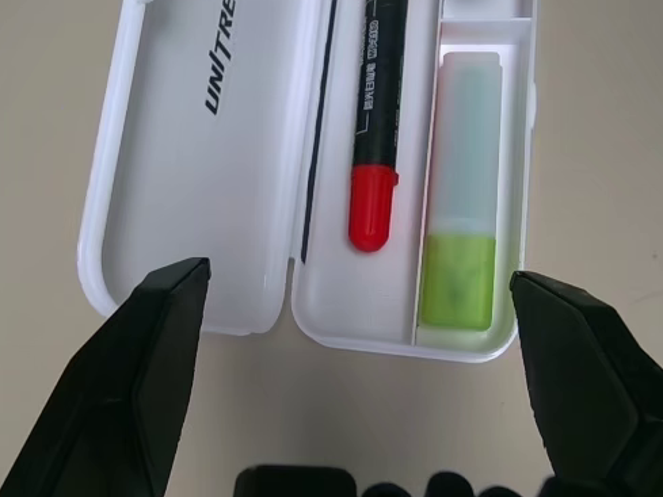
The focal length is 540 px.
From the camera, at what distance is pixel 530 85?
0.219 m

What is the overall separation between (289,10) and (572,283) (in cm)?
15.7

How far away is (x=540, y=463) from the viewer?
0.187 m

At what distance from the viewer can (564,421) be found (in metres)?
0.097

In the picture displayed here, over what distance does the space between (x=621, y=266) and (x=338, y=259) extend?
0.351 ft

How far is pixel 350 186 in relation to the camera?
0.726 feet

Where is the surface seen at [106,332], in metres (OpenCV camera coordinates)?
(-0.038, 0.014, 0.089)

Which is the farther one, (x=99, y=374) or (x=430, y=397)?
(x=430, y=397)

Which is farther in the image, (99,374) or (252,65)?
(252,65)

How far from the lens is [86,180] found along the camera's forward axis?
24.7cm

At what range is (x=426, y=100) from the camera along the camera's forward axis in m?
0.226

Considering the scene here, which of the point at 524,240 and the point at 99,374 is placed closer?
the point at 99,374

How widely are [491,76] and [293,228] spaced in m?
0.103

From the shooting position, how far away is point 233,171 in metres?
0.194

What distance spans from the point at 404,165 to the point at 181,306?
14.1 cm

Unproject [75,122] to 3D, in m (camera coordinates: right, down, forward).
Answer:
(-0.123, -0.061, 0.256)

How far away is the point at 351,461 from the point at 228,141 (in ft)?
0.415

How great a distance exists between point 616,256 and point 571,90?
0.232 feet

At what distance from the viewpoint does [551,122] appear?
0.218 metres

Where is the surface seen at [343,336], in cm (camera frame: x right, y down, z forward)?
(0.5, 3.4, 20.9)

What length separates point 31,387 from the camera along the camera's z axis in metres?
0.228
